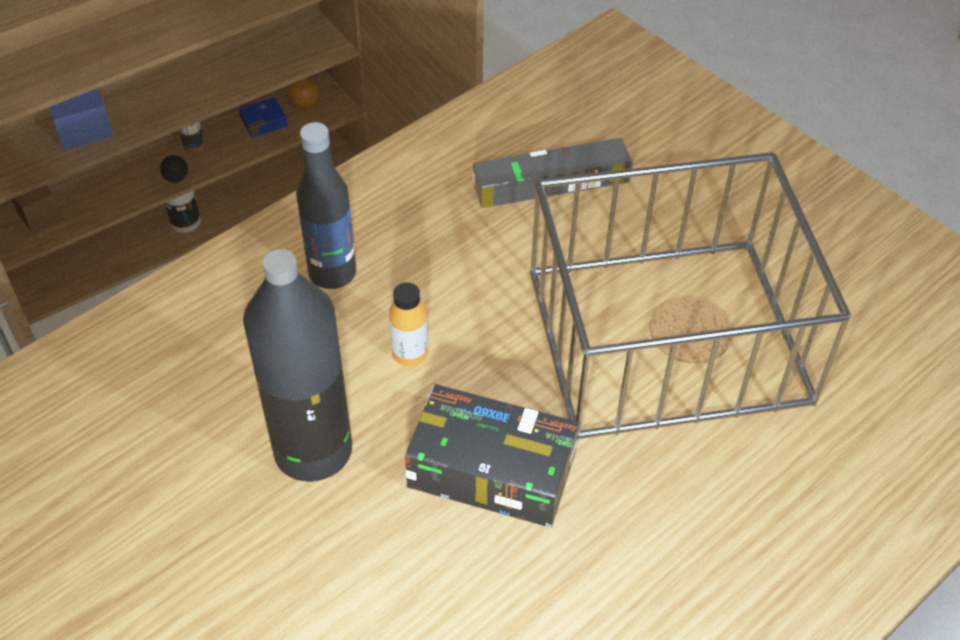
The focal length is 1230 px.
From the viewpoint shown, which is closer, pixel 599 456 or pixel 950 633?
pixel 599 456

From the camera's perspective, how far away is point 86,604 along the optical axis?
124.1 cm

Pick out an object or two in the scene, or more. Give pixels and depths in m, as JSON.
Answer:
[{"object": "box", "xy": [533, 166], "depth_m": 1.584}, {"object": "bottle", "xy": [298, 371], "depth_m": 1.177}]

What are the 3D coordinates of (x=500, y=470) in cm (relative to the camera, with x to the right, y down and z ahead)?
(2.1, 15.5, 126.7)

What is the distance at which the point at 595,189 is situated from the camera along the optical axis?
1.615 metres

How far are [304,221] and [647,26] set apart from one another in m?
1.948

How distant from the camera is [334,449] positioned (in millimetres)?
1304

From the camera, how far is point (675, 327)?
1.466 m

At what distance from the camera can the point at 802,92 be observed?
2995 millimetres

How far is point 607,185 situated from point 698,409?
0.382 metres

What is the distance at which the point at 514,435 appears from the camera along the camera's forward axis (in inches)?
50.95

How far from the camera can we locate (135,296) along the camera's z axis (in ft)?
4.903

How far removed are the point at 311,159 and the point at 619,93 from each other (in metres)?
0.557

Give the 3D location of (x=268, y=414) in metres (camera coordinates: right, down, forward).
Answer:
(-0.216, 0.097, 1.256)

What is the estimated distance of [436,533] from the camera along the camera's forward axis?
1.295 metres

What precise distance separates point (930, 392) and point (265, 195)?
5.587 feet

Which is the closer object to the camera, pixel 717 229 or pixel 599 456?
pixel 599 456

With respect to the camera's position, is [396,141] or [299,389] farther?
[396,141]
